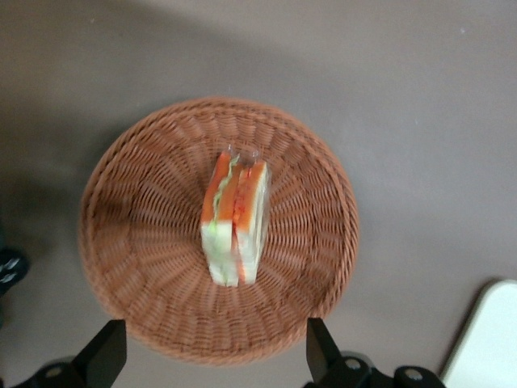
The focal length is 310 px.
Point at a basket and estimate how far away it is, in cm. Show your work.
Pixel: (137, 217)
Edge pixels: (79, 231), (358, 231)
Span in the image = 358 - 79 = 279 px
Actual span ≈ 28.6 cm
Depth = focal length * actual span / span in the image = 310 * 28.6 / 279 = 31.8 cm
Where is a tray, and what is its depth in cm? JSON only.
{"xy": [489, 339], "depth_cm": 43.4}
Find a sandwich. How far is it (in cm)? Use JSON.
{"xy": [234, 217], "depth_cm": 24.7}
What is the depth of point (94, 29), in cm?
32.8
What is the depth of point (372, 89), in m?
0.361
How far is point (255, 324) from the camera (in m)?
0.372
